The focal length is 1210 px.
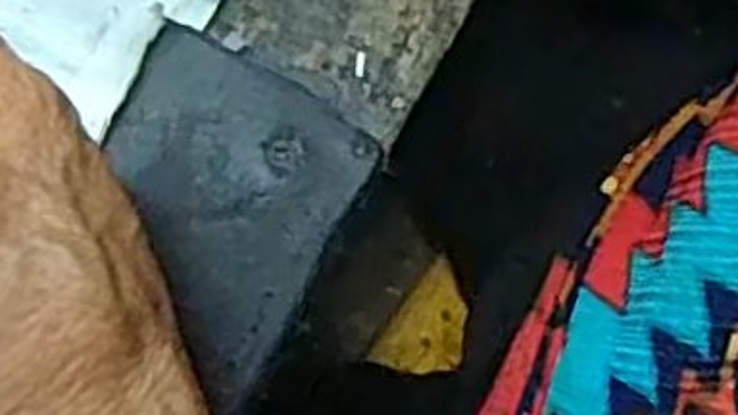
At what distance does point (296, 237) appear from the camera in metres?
0.264

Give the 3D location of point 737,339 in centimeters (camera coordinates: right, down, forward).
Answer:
(7.6, 2.7, 26.7)

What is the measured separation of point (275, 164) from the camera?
0.875 ft

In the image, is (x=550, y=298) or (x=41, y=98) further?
(x=550, y=298)

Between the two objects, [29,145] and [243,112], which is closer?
[29,145]

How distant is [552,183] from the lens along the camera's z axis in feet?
1.278

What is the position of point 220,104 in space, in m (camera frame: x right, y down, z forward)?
(-0.033, -0.023, 0.267)

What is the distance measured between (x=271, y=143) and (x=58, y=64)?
0.053 metres

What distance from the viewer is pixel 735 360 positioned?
263 millimetres

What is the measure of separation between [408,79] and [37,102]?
0.356 feet

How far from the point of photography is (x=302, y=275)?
26.3 cm

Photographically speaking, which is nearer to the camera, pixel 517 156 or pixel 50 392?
pixel 50 392

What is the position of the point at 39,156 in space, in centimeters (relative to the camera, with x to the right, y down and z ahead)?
(-5.6, -0.9, 20.1)

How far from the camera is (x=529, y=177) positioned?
39.4 centimetres

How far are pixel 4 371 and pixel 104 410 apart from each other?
0.058 ft

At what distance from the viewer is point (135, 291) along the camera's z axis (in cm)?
20.3

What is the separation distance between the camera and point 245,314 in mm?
258

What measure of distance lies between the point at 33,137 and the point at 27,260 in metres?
0.023

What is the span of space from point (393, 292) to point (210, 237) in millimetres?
250

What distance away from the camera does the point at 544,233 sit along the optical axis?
15.22 inches

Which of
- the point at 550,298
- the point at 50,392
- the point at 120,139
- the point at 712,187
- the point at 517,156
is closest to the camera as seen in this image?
the point at 50,392

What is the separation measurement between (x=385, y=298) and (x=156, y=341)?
11.87 inches

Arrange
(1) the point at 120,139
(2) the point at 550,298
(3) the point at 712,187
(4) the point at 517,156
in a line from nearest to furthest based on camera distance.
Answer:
(1) the point at 120,139 → (3) the point at 712,187 → (2) the point at 550,298 → (4) the point at 517,156
